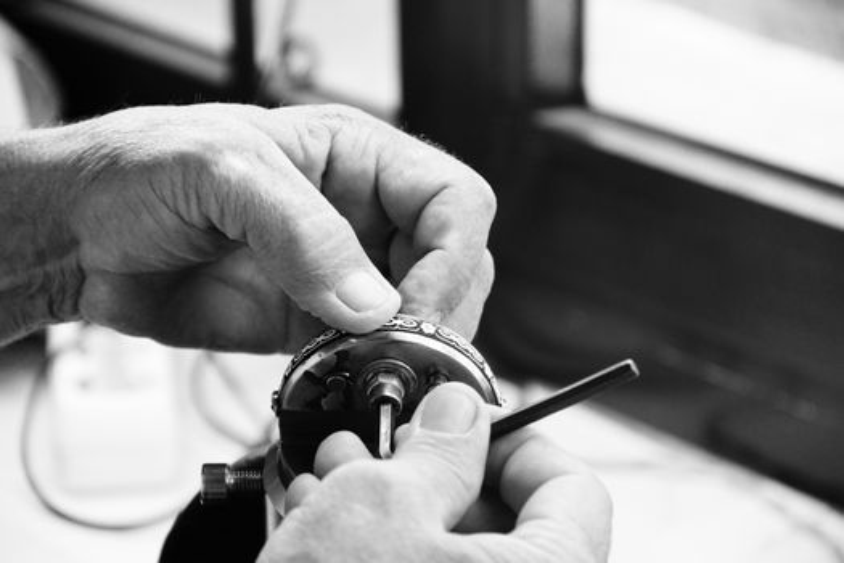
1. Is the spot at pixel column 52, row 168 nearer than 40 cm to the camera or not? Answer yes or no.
No
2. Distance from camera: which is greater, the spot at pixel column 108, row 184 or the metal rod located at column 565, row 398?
The spot at pixel column 108, row 184 is deeper.
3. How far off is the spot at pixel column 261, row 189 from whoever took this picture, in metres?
The depth is 0.659 m.
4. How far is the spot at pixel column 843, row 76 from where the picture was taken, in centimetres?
Around 87.9 cm.
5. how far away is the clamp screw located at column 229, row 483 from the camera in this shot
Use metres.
Its depth is about 0.629 m.
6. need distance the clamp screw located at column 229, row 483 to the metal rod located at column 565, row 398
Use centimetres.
About 11.6 cm apart.
